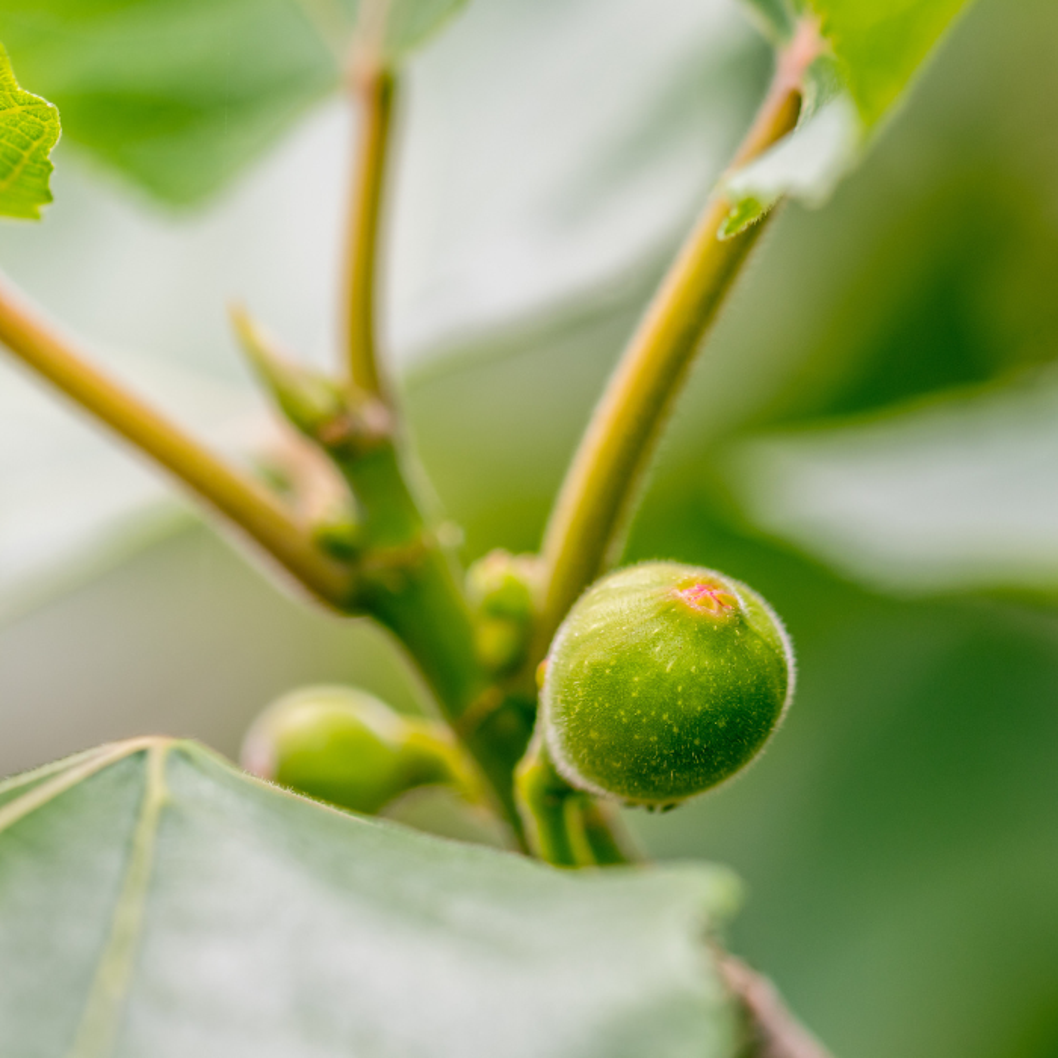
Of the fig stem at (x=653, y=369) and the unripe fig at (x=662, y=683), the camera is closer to the unripe fig.
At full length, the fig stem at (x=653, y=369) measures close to 6.3cm.
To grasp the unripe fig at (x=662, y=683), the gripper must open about 2.1cm.
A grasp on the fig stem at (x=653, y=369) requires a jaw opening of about 0.6cm.
